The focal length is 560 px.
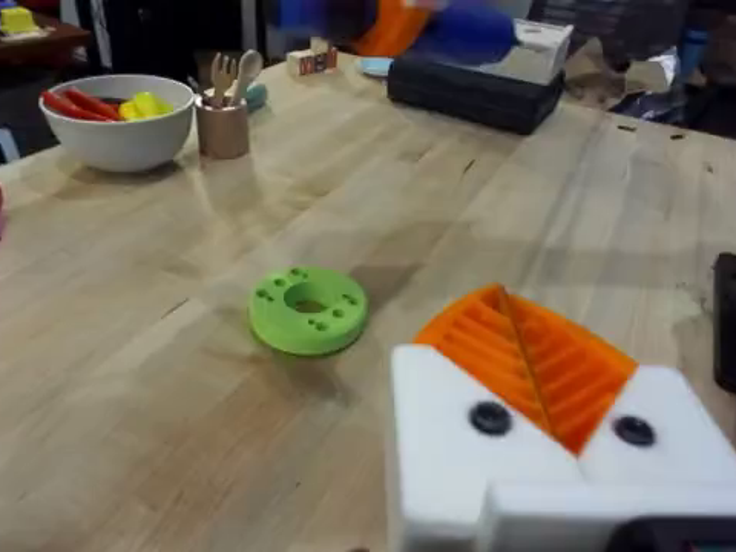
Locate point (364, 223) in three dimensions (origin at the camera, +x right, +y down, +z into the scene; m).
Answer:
(-0.004, -0.053, 0.559)

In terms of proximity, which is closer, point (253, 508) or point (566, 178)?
point (253, 508)

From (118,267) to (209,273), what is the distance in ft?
0.249

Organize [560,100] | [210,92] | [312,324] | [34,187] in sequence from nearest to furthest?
[312,324], [34,187], [210,92], [560,100]

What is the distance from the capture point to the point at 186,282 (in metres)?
0.458

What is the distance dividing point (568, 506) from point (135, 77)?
27.12 inches

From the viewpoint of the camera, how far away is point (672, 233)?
59.1 cm

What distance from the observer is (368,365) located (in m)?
0.397

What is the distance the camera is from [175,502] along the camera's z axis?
0.302 metres

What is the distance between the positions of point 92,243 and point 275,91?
45.9 cm

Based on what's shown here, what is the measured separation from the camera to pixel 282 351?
0.401 metres

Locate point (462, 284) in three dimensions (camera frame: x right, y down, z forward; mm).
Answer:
(82, 7, 486)

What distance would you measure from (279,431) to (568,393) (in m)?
0.247

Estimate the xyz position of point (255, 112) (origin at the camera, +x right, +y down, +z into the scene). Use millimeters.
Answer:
(-157, -227, 780)

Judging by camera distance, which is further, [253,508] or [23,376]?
[23,376]

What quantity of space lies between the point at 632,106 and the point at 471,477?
44.38 inches

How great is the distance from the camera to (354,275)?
48.4 cm

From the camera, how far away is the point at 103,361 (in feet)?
1.251

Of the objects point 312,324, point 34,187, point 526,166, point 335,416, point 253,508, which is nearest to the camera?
point 253,508

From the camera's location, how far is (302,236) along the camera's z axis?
528 mm

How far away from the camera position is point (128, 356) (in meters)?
0.386

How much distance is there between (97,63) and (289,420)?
9.237 feet

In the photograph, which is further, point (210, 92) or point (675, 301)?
point (210, 92)
